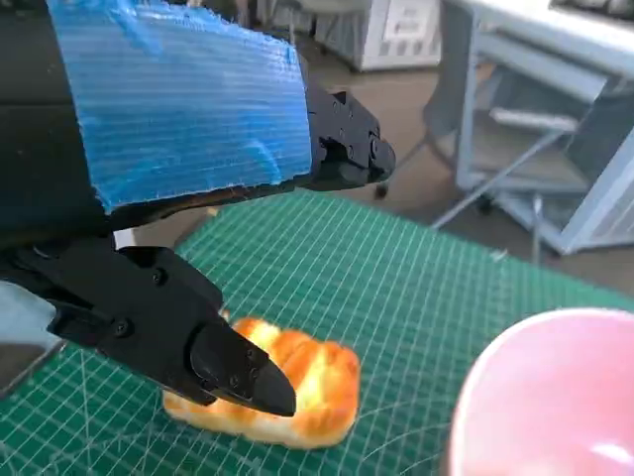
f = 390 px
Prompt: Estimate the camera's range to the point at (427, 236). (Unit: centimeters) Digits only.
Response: 36.3

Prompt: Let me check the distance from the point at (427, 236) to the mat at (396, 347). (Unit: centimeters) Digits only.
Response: 13.2

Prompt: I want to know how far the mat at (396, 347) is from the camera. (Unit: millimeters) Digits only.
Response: 268

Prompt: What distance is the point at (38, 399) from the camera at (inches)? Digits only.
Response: 8.4

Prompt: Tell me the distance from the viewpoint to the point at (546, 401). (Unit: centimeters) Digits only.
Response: 19.5

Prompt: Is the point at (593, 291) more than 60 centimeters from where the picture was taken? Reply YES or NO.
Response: NO

